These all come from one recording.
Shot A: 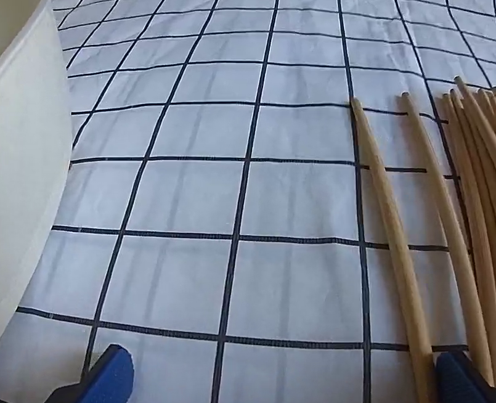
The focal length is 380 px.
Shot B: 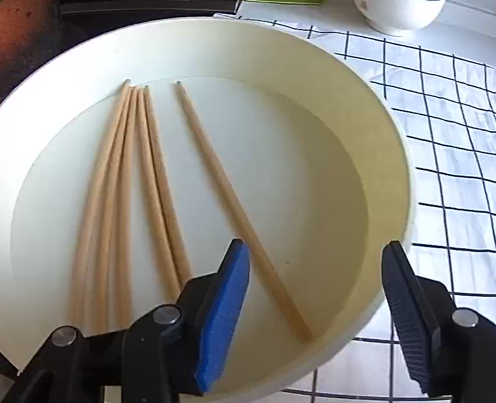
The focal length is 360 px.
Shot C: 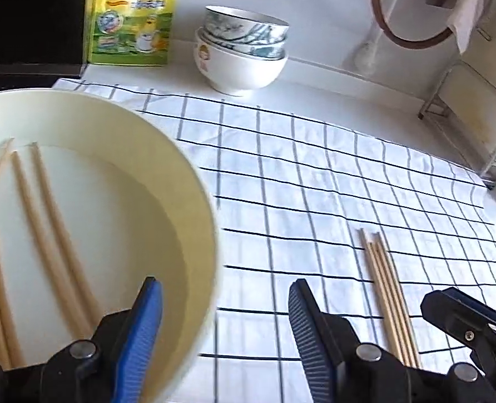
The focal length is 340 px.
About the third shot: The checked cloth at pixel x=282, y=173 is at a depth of 0.382 meters.
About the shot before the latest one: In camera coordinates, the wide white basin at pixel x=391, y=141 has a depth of 0.204 meters.
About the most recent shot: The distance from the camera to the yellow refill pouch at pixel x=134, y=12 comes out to 0.432 meters.
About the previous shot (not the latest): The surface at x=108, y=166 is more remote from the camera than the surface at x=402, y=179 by 0.063 meters.
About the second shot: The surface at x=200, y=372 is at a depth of 0.072 meters.
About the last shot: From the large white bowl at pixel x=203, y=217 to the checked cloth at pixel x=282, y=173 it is 0.186 meters.
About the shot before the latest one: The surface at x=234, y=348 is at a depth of 0.183 meters.
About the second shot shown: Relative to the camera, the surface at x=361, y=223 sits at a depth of 0.227 meters.
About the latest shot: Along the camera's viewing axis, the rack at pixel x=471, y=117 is 0.536 meters out.
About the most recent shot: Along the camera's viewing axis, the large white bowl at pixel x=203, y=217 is 0.213 meters out.
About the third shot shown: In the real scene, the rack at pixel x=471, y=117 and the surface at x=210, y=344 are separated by 0.609 meters, point to point.
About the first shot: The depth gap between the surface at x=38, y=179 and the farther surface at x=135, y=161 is 0.046 meters.
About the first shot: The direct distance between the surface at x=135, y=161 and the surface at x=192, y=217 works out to 0.045 meters.
